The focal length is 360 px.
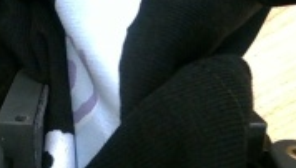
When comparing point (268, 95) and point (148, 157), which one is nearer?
point (148, 157)

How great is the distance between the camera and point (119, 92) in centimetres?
7.0

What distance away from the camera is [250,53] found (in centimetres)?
16.1

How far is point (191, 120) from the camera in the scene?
0.215 feet

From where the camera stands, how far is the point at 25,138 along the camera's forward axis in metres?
0.071

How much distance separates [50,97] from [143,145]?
30 mm

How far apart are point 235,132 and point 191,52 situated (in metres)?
0.017

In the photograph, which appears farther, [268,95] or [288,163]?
[268,95]

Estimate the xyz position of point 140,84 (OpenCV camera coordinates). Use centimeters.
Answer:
(-0.2, 0.0, 6.9)

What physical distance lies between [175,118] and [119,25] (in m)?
0.020

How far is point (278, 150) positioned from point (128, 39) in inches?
1.42

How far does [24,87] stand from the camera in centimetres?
8.3

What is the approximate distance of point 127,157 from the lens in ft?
0.217

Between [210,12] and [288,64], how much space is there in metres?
0.103

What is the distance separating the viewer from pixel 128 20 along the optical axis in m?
0.068

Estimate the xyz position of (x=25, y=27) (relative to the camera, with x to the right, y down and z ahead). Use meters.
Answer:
(-0.030, -0.014, 0.083)

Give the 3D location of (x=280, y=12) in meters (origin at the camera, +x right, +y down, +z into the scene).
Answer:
(0.057, -0.032, 0.171)

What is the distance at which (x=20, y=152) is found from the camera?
0.072m

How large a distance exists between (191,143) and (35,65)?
0.141 ft

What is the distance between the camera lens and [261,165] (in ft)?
0.255
